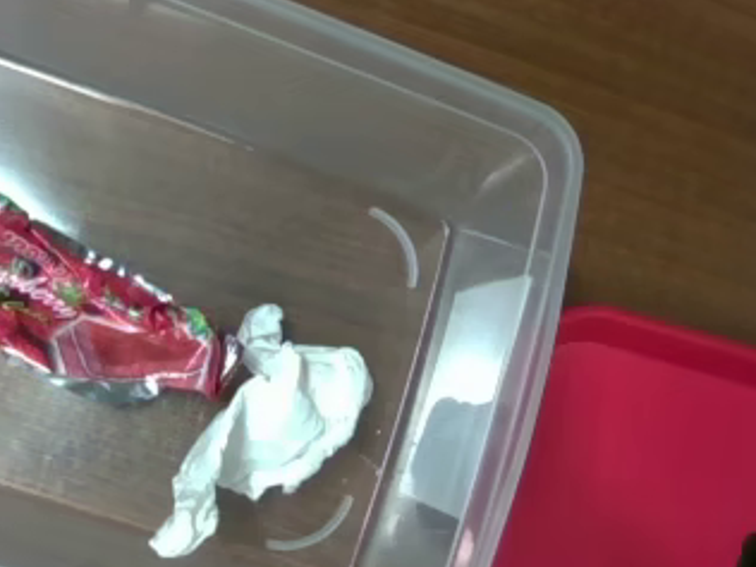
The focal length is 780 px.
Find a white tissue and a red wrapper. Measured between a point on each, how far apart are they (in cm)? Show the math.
White tissue: at (269, 424), depth ≈ 27.9 cm
Red wrapper: at (61, 316), depth ≈ 28.5 cm
Gap in the image plane ≈ 8.6 cm
Depth gap = 28.5 - 27.9 = 0.6 cm
Total distance = √(gap in the image plane² + depth gap²) = √(8.6² + 0.6²) = 8.6 cm
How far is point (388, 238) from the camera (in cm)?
33.4
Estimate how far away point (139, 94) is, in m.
0.31
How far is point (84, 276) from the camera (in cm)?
28.7
